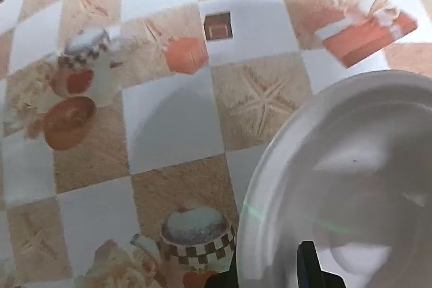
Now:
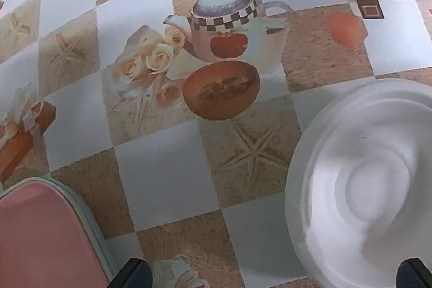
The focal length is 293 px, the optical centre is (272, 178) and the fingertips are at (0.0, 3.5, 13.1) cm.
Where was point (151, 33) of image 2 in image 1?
[120, 252]
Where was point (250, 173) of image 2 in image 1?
out of view
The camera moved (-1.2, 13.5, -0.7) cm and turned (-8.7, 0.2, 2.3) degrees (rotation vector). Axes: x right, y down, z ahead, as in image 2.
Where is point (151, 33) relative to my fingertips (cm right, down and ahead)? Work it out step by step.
In image 1: (120, 252)
Lens distortion: too large to triangulate
Depth by eye ≈ 18.5 cm
Right of the camera ≈ -9.0 cm
Down from the camera ≈ -10.8 cm
From the fingertips = (right, down, depth) − fingertips = (-9.0, -10.8, 18.5) − (0.0, 3.5, 13.1) = (-9.0, -14.3, 5.4) cm
Between the fingers? no
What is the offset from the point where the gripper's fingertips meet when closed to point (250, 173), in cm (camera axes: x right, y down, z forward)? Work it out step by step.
In image 1: out of view, so can't triangulate
Depth by eye ≈ 19.6 cm
Right of the camera = (x − centre x) × depth / focal length = (250 − 272) × 19.6 / 293 = -1.5 cm
Down from the camera = (y − centre y) × depth / focal length = (173 − 178) × 19.6 / 293 = -0.3 cm
From the fingertips = (right, down, depth) − fingertips = (-1.5, -0.3, 19.6) − (0.0, 3.5, 13.1) = (-1.5, -3.8, 6.5) cm
Between the fingers? no
